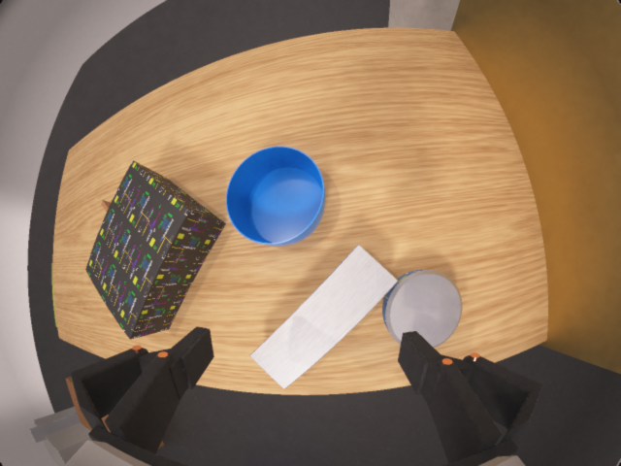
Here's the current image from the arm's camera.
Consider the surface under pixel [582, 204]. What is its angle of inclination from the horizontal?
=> 90°
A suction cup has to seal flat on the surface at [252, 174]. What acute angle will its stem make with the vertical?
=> 84°
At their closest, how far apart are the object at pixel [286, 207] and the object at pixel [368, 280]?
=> 45 mm
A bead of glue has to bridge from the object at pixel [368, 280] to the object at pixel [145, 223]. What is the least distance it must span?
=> 126 mm
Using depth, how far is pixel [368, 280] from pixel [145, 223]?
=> 247 mm
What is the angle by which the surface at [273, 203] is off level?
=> 0°
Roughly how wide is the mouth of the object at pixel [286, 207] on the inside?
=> 103 mm
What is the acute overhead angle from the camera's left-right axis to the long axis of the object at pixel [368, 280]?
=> 46°
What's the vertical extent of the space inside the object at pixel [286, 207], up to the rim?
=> 47 mm
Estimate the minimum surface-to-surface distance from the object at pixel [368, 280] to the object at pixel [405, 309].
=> 5 mm
